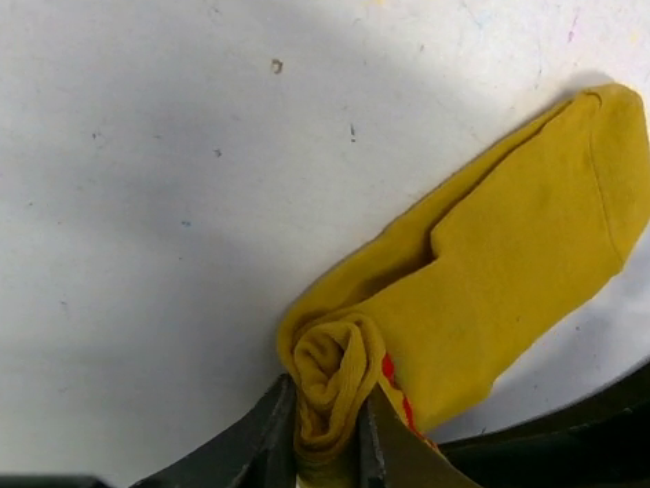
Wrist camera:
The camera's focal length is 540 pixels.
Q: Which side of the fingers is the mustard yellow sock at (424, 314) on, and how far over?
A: 1.1 in to the right, roughly.
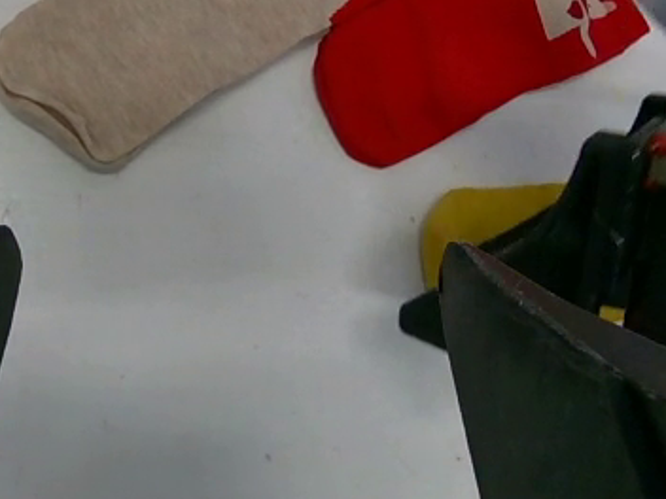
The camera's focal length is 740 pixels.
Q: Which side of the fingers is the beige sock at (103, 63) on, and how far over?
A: 2.6 in to the left, roughly.
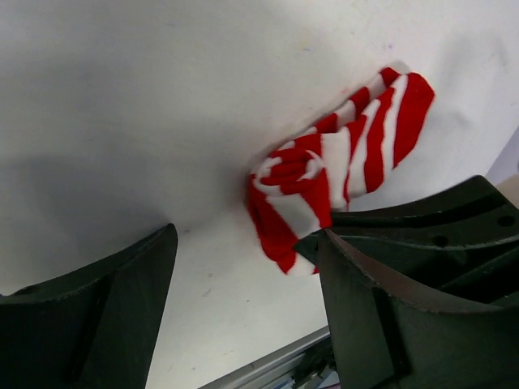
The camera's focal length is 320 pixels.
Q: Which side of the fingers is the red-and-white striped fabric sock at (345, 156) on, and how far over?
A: 2.2 in to the right, roughly.
